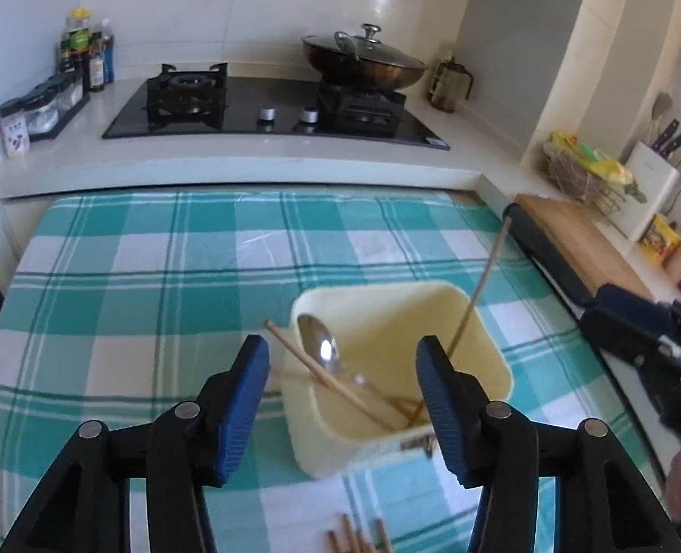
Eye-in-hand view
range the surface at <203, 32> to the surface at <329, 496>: 1.102 metres
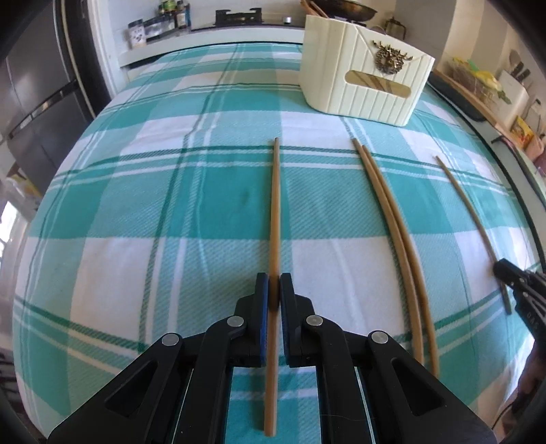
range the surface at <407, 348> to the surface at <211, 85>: 0.398 metres
